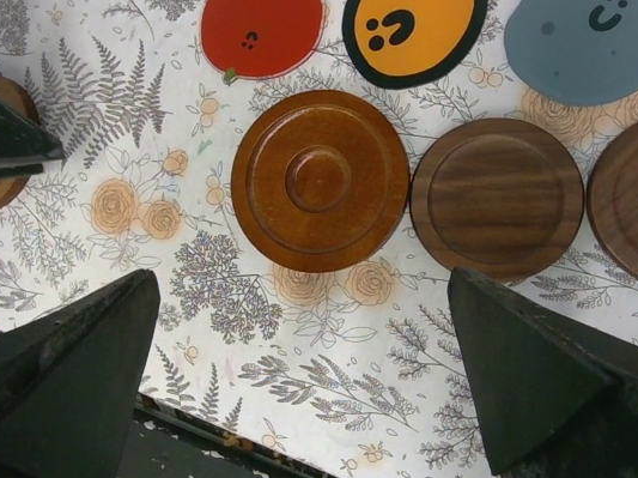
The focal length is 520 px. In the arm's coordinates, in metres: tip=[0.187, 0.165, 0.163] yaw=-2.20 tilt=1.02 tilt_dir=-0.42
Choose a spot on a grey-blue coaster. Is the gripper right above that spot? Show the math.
Grey-blue coaster: pixel (601, 22)
Spot straight below the gripper: (394, 276)
Gap right in the picture ≈ 0.115 m
Gap up in the picture ≈ 0.134 m
Picture right, in the arm's axes = (cos(yaw), sin(yaw)) = (cos(-2.20), sin(-2.20)) = (-0.589, -0.808)
Picture up, in the arm's axes = (-sin(yaw), cos(yaw)) = (0.808, -0.589)
Move = gap right * picture right + gap up * picture up = 0.115 * (-0.589, -0.808) + 0.134 * (0.808, -0.589) = (0.041, -0.172) m
New position = tip + move = (0.187, 0.165) + (0.041, -0.172) = (0.228, -0.007) m
Distance to move = sqrt(0.041^2 + (-0.172)^2) = 0.177 m
Lined up (within 0.02 m)? 0.177 >= 0.02, so no
